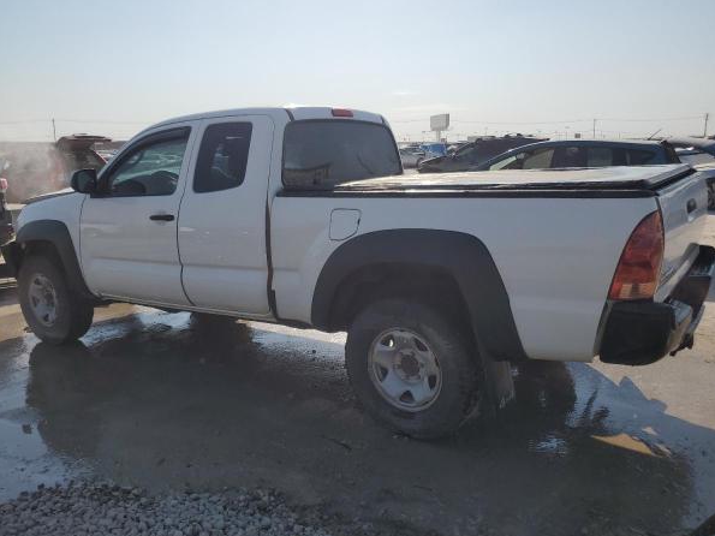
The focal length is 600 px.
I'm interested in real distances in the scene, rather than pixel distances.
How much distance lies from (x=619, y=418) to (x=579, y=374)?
82 cm

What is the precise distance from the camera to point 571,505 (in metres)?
2.99

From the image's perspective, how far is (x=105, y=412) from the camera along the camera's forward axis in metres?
4.22

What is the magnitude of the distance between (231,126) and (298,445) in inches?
91.0

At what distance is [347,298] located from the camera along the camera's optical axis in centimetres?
382

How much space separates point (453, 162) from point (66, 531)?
13.6 meters

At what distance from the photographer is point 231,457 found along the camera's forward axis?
11.6ft

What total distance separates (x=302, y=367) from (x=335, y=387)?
56 centimetres

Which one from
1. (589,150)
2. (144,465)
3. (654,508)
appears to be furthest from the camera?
(589,150)

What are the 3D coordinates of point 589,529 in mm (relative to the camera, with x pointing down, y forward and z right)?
(1215, 2790, 1078)

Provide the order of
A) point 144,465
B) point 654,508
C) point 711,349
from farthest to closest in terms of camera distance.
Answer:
point 711,349 > point 144,465 > point 654,508

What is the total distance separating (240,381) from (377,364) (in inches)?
58.1

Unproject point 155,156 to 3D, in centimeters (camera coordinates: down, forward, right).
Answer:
(-91, 492, -165)

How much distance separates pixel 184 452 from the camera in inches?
142

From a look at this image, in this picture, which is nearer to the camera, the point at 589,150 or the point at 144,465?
the point at 144,465

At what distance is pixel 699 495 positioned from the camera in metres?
3.04

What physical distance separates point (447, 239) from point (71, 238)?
363 centimetres

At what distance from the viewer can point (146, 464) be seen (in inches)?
137

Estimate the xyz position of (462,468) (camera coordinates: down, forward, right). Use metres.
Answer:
(1.12, 3.38, 0.59)

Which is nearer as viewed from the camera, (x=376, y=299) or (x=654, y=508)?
(x=654, y=508)

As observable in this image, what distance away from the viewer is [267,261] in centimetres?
404

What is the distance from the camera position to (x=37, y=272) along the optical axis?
5.68 meters
